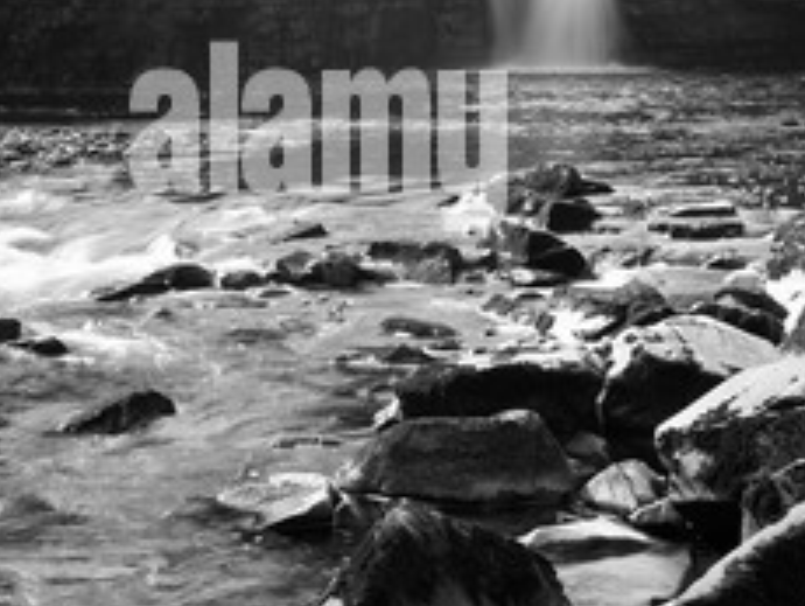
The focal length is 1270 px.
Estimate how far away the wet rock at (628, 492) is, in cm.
502.3
